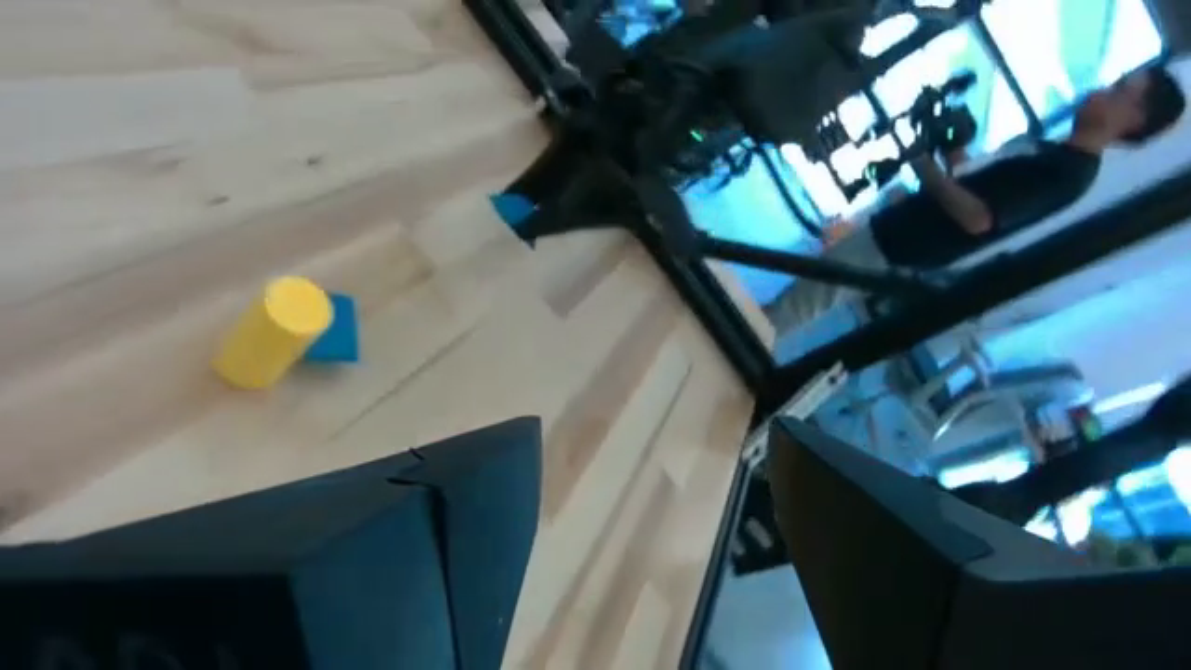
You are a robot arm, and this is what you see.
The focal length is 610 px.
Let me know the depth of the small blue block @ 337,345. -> About 12.6 in
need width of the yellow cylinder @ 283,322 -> About 1.1 in
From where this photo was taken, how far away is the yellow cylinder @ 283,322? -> About 10.2 in
